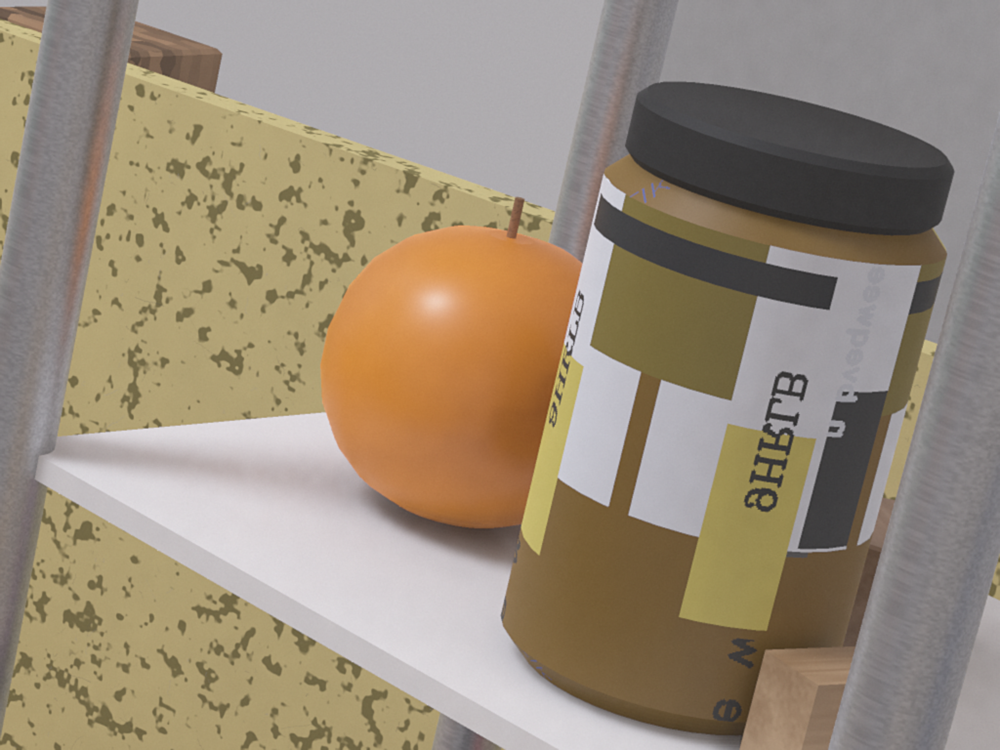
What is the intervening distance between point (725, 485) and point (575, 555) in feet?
0.13

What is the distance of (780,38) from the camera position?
5.25 meters

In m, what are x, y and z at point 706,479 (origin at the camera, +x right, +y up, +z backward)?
(0.044, -0.022, -0.615)

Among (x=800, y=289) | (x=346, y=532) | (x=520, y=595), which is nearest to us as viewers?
(x=800, y=289)

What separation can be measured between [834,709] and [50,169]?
0.753 ft

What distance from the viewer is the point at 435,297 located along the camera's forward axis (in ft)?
2.31

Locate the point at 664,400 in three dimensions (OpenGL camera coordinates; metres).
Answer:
(0.035, -0.005, -0.615)

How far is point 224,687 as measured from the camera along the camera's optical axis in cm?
121.1

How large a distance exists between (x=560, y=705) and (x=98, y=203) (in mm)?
174

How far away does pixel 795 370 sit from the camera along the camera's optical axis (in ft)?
2.00

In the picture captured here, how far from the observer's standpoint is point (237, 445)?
0.76 metres

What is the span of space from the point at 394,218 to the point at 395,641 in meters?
0.50

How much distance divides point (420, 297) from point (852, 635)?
133 mm

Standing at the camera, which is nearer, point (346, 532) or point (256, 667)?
point (346, 532)

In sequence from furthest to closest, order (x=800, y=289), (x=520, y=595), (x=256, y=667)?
(x=256, y=667), (x=520, y=595), (x=800, y=289)

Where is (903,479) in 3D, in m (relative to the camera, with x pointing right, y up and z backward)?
(0.075, -0.019, -0.541)

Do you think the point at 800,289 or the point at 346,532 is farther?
the point at 346,532

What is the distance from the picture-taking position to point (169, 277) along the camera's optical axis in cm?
120.1

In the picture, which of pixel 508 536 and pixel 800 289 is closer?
pixel 800 289

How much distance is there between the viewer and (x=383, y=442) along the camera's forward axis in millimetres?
709

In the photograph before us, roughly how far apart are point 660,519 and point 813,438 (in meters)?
0.04

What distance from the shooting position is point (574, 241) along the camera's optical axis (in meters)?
0.86

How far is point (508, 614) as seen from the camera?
0.66m
